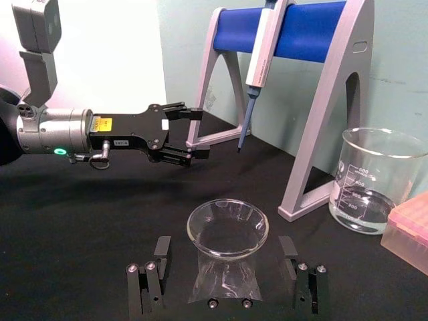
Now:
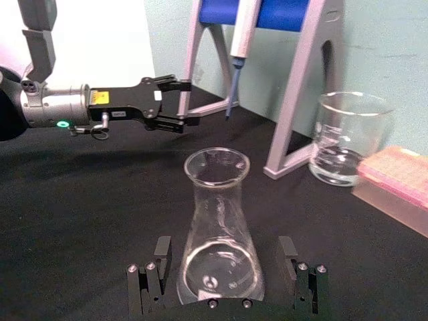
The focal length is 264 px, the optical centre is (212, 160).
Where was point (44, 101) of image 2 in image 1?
[41, 127]
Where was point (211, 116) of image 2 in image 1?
[222, 145]
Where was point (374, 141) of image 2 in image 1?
[406, 186]
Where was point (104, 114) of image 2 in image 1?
[105, 142]
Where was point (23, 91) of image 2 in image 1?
[19, 115]
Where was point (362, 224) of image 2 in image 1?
[396, 286]
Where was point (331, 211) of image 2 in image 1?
[356, 266]
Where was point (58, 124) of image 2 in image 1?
[55, 151]
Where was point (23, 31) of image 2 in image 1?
[21, 52]
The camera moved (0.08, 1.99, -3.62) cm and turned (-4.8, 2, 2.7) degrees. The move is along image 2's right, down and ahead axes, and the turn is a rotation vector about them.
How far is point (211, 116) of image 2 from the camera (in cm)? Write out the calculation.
Same point in image 1: (222, 145)
Lens distortion: small
Without the rotation = (222, 145) rotated by (4.8, -2, -2.7) degrees = (212, 122)
Disparity in y = 122 − 116 = 6 px, too small to triangulate
Depth by eye ≈ 62.3 cm
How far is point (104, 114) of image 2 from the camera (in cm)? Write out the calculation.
Same point in image 1: (105, 142)
Lens distortion: small
Without the rotation = (105, 142) rotated by (4.8, -2, -2.7) degrees = (92, 125)
Disparity in x = 92 − 104 = -12 px
Pixels from centre = 92 − 212 = -120 px
Depth = (focal length × move right − pixels from centre × move ahead) / disparity = (264 × 0.08 − (-120) × (-3.62)) / (-12) = (21.12 − 434.4) / (-12) = -413.28 / (-12) = 34.4 cm
